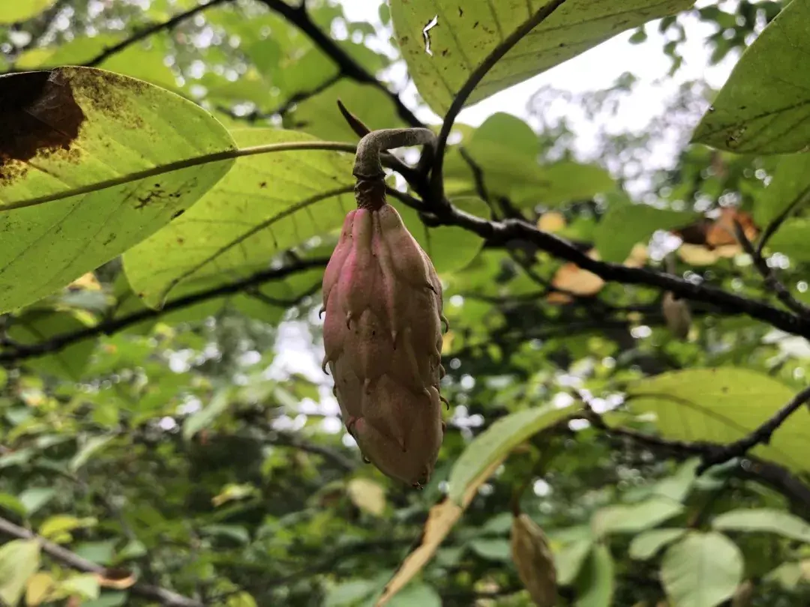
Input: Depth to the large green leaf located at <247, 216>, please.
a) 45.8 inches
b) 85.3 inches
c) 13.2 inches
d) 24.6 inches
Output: c
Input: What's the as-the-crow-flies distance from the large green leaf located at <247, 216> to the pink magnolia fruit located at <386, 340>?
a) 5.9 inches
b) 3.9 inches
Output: b
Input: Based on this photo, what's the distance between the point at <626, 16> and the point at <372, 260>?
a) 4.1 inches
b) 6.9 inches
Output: a
